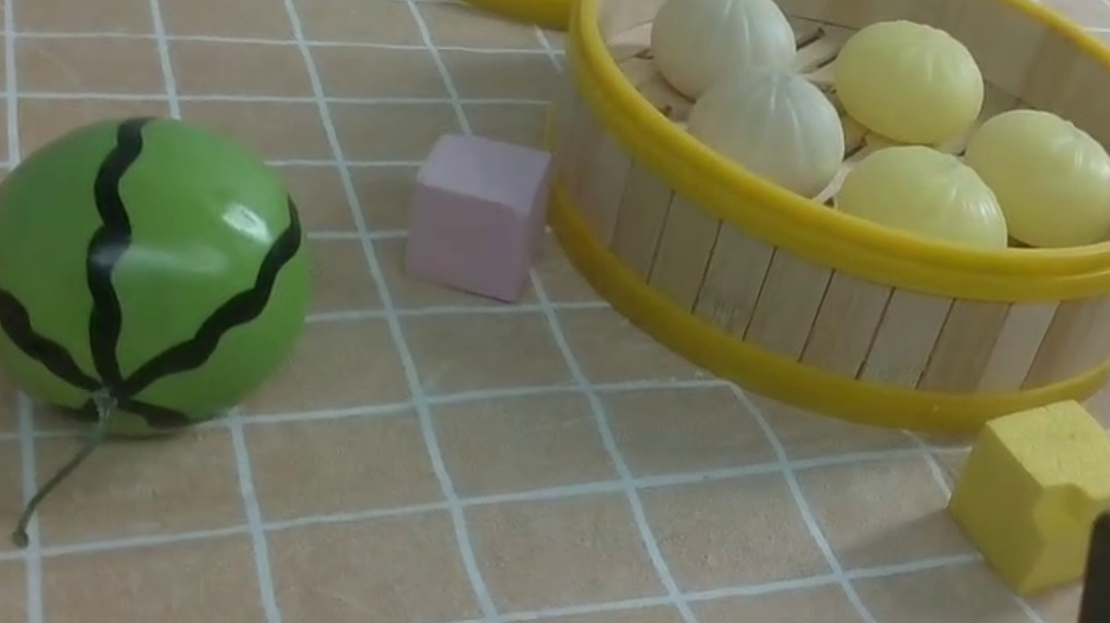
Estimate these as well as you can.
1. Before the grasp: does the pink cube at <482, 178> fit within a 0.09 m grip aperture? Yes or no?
Yes
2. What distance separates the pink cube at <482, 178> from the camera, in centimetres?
Approximately 42.5 cm
